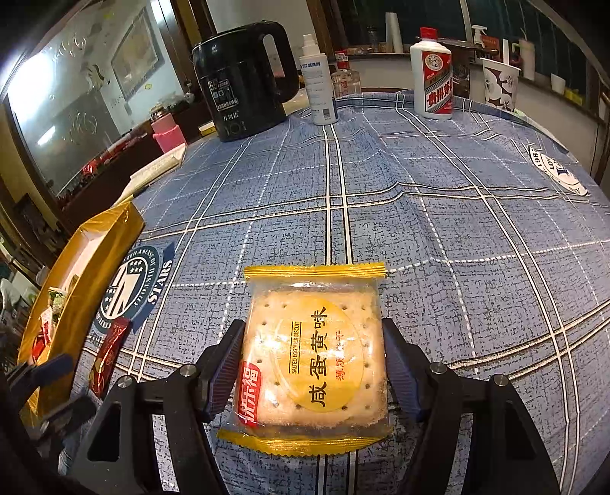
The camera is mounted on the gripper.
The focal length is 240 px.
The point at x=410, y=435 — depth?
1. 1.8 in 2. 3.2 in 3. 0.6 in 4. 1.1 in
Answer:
2. 3.2 in
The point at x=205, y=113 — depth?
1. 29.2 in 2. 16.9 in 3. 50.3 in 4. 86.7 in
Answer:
3. 50.3 in
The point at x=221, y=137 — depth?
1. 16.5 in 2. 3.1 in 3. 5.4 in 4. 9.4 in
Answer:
1. 16.5 in
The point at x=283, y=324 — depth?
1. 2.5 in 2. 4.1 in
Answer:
2. 4.1 in
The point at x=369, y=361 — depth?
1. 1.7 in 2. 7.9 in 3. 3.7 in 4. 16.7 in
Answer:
3. 3.7 in
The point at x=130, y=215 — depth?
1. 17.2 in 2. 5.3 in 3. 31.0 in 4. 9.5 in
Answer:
4. 9.5 in
